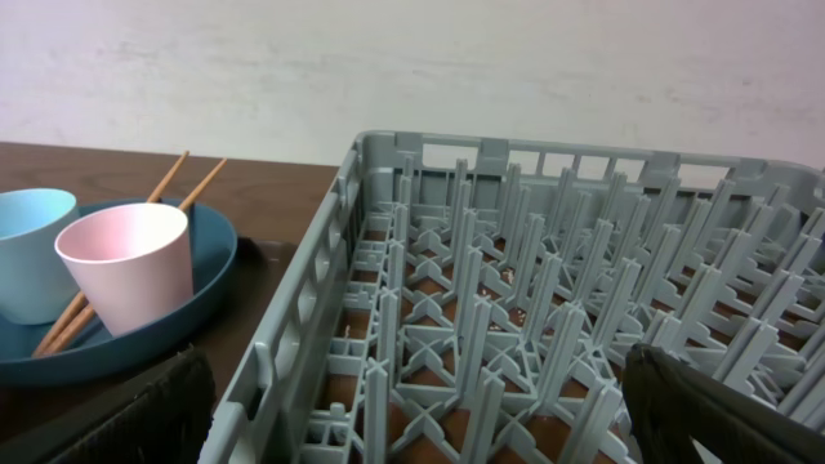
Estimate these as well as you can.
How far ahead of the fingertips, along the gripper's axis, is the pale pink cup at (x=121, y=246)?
Roughly 19.7 cm
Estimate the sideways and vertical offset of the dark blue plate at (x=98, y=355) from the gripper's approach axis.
18.7 cm left, 10.0 cm down
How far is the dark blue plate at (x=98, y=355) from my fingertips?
Roughly 24.5 cm
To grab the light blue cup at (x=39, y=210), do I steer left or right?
Left
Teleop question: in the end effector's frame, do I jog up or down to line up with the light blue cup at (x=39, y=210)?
Down
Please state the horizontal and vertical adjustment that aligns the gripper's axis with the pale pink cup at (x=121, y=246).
21.1 cm left, 6.6 cm down
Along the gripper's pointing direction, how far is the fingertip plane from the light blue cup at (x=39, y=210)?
Roughly 21.7 cm
